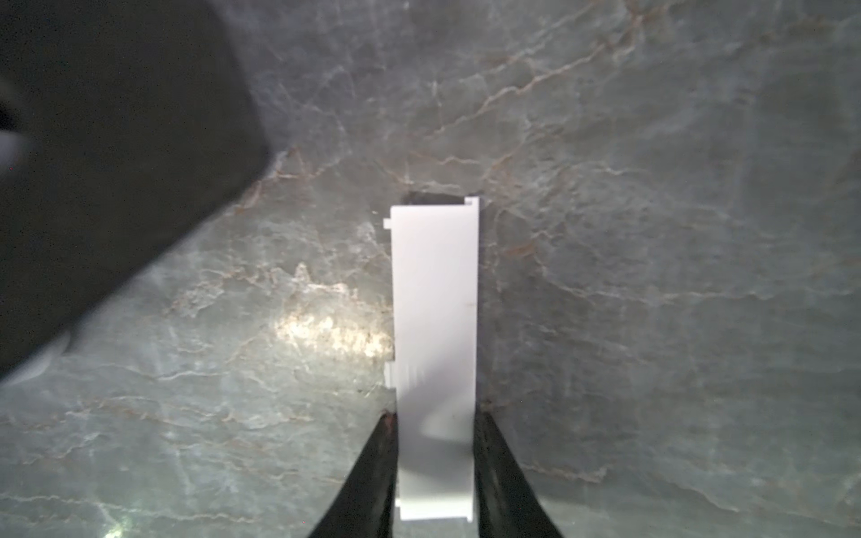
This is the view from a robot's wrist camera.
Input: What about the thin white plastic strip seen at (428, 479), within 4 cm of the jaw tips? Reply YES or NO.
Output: YES
